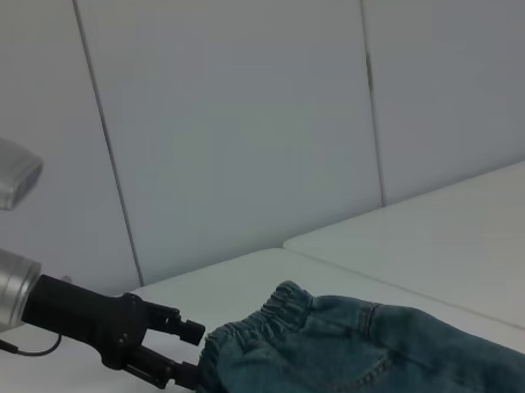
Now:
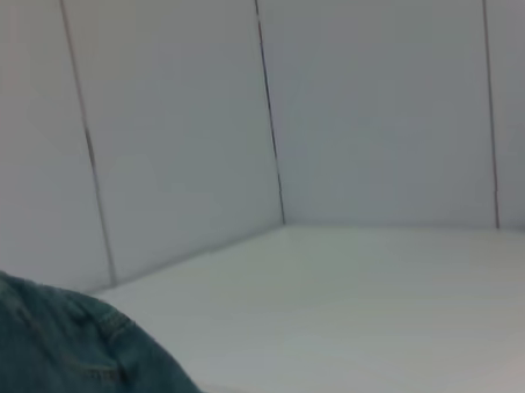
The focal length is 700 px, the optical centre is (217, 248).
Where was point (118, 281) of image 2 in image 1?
[387, 201]
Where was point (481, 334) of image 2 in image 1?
out of view
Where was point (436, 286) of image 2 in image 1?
out of view
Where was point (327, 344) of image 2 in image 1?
out of view
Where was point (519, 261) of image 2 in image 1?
out of view
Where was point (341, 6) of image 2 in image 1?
out of view
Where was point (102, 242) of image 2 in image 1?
[370, 162]
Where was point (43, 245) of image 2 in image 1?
[316, 164]
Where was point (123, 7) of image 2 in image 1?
out of view
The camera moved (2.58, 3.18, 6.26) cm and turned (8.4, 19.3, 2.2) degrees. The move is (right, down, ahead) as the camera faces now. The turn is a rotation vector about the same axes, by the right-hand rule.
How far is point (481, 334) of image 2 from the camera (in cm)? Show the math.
Match in image 1: out of view, so can't triangulate
Estimated depth: about 61.5 cm
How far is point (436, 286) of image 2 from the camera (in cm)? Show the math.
Match in image 1: out of view, so can't triangulate
Estimated depth: about 76.6 cm
